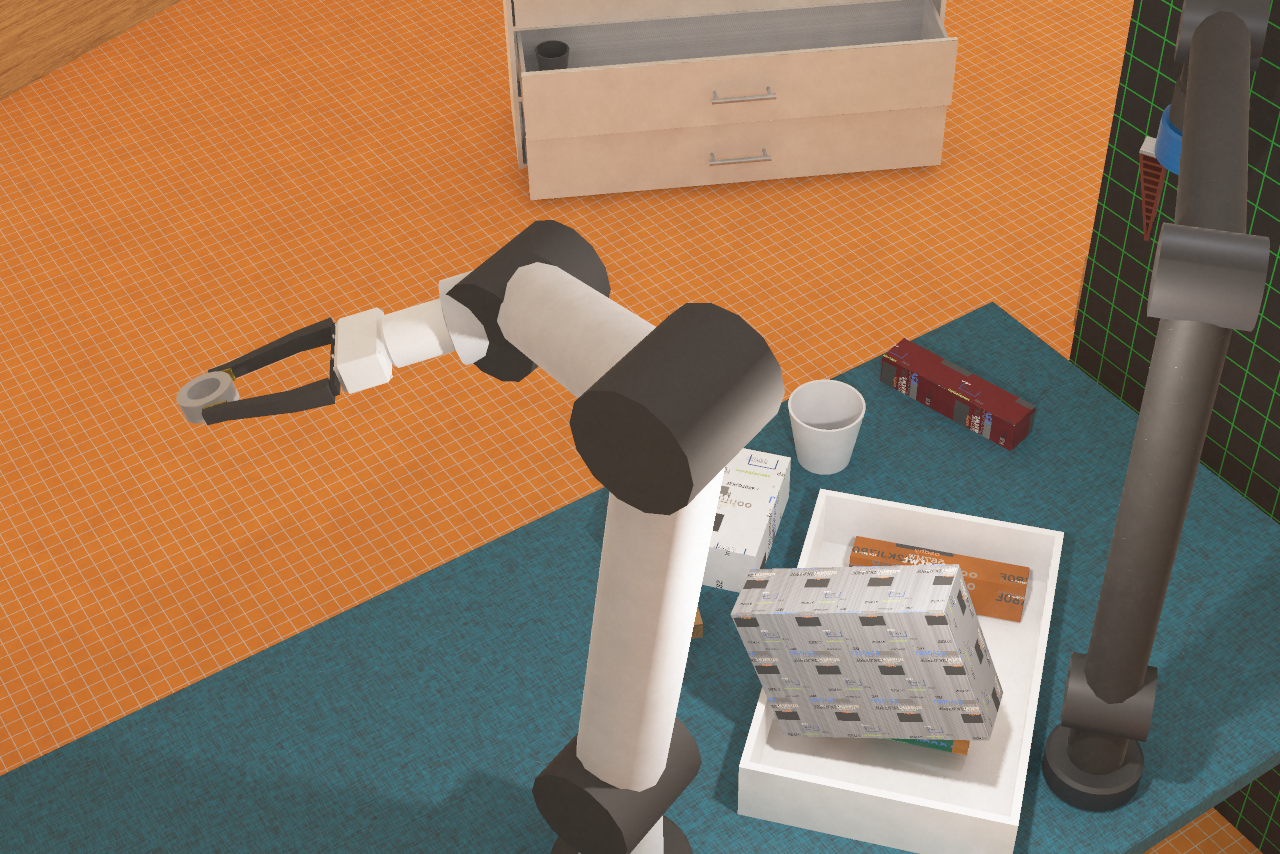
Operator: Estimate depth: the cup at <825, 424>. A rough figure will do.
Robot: 2.2 m.
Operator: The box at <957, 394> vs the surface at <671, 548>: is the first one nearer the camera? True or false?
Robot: False.
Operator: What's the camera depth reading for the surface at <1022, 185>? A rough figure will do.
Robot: 3.8 m.
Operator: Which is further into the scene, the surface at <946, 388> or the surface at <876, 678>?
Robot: The surface at <946, 388>.
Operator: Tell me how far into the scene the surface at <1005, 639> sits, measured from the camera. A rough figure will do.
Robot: 2.0 m.
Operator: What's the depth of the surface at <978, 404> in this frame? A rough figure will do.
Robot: 2.2 m.
